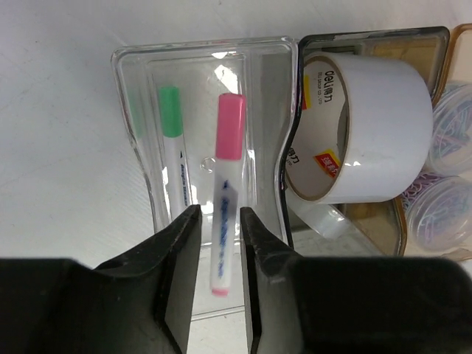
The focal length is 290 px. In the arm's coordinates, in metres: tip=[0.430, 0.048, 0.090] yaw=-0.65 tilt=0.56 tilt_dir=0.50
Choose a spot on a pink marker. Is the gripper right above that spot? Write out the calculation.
Pink marker: at (225, 192)
Where the gripper would land: (219, 212)
Error right in the image ≈ 0.004 m
Error up in the image ≈ 0.010 m
Image right, in the arm's axes = (cos(yaw), sin(yaw)) = (cos(-0.65), sin(-0.65)) = (0.796, -0.605)
Image up, in the arm's axes = (-sin(yaw), cos(yaw)) = (0.605, 0.796)
Move = error right * image right + error up * image up = 0.004 * (0.796, -0.605) + 0.010 * (0.605, 0.796) = (0.009, 0.006) m
Target = tip + move = (0.430, 0.048) + (0.009, 0.006) = (0.439, 0.054) m
Length of the move = sqrt(0.009^2 + 0.006^2) = 0.011 m
Lined up (within 0.02 m)? 0.011 < 0.02, so yes
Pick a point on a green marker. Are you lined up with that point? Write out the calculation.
Green marker: at (173, 148)
Where the gripper would land: (219, 212)
Error right in the image ≈ -0.019 m
Error up in the image ≈ 0.016 m
Image right, in the arm's axes = (cos(yaw), sin(yaw)) = (cos(-0.65), sin(-0.65)) = (0.796, -0.605)
Image up, in the arm's axes = (-sin(yaw), cos(yaw)) = (0.605, 0.796)
Move = error right * image right + error up * image up = -0.019 * (0.796, -0.605) + 0.016 * (0.605, 0.796) = (-0.005, 0.024) m
Target = tip + move = (0.430, 0.048) + (-0.005, 0.024) = (0.425, 0.072) m
Length of the move = sqrt((-0.005)^2 + 0.024^2) = 0.025 m
Lined up (within 0.02 m)? 0.025 >= 0.02, so no
